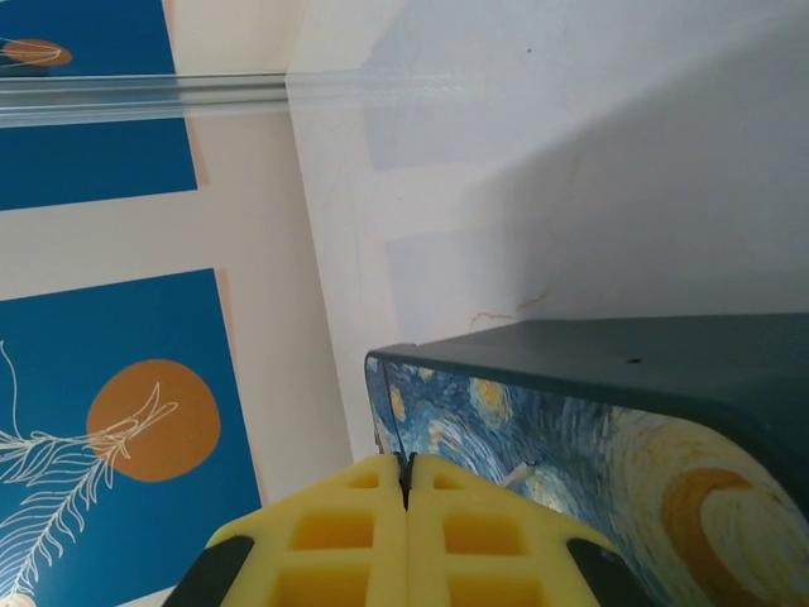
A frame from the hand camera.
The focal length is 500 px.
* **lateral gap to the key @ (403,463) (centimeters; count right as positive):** -0.1
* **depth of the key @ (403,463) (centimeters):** 8.5
